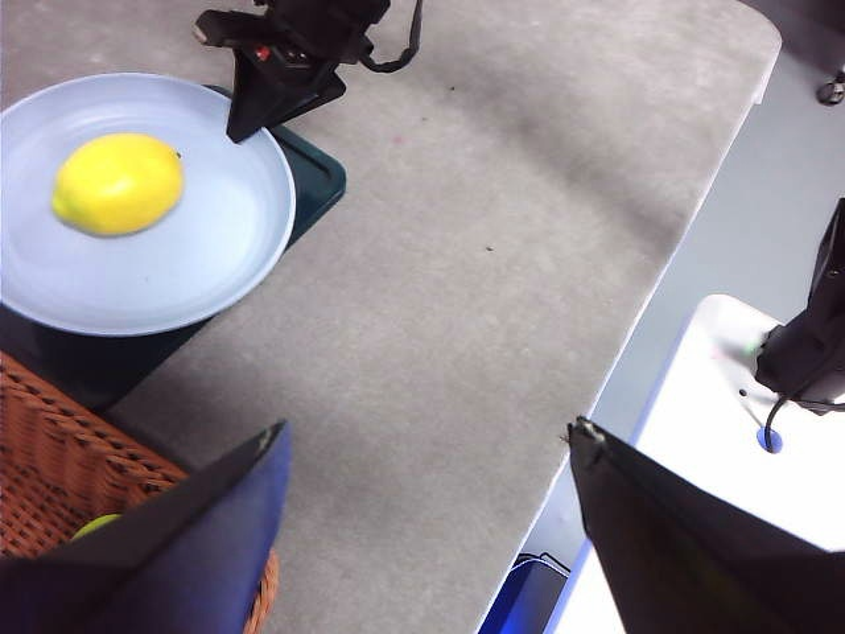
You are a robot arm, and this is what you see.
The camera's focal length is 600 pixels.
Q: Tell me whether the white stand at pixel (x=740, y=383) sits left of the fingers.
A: no
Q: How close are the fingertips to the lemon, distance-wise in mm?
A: 347 millimetres
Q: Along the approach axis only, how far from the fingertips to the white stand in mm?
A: 290 millimetres
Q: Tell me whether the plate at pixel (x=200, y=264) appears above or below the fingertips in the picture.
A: above
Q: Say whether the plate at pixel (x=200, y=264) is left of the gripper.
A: yes
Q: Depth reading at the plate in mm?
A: 427 millimetres
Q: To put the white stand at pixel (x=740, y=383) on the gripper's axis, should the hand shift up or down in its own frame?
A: down
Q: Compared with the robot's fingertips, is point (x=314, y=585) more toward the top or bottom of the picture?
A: bottom
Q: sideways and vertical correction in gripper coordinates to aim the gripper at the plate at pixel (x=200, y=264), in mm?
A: left: 165 millimetres, then down: 42 millimetres
